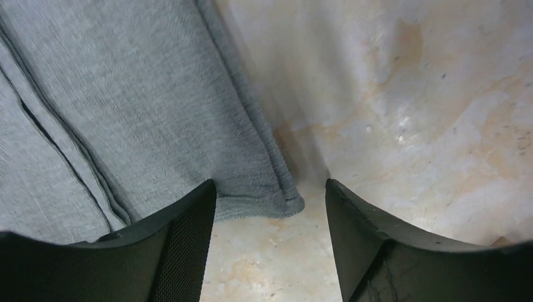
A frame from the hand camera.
I need to move sideways to line up with the cloth @ (137, 108), and the move is 67 mm to the left.
The distance from the camera to the cloth @ (137, 108) comes out to 137 mm.
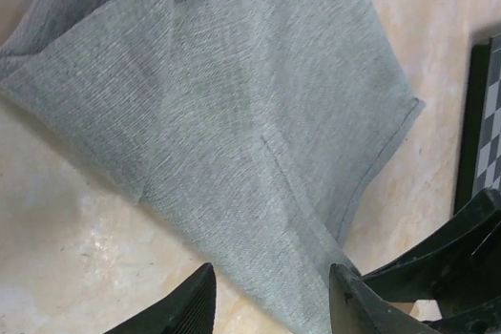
I need to move sideways to line up with the grey cloth pouch @ (228, 96), and the move is 20 mm to the left.
The distance from the camera to the grey cloth pouch @ (228, 96) comes out to 186 mm.
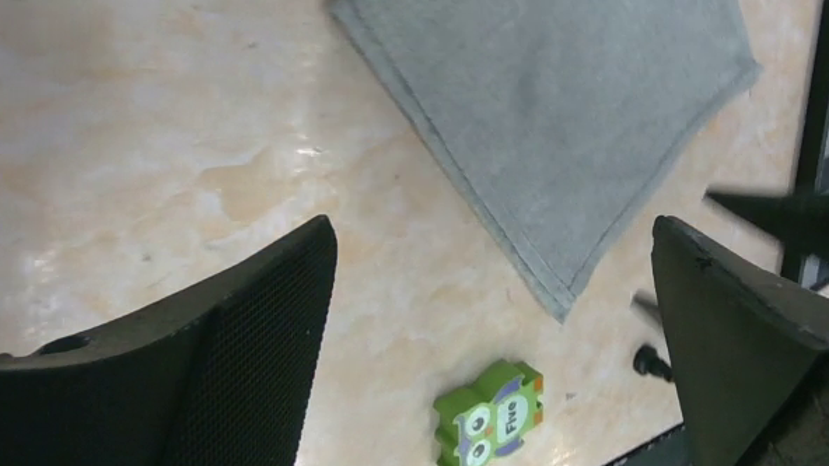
I need to move sideways to line up with the grey cloth pouch @ (535, 10), and the move is 22 mm to the right.
The distance from the camera to the grey cloth pouch @ (535, 10) comes out to 324 mm.
